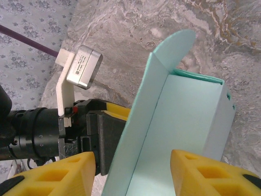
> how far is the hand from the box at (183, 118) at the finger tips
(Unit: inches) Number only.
1.7
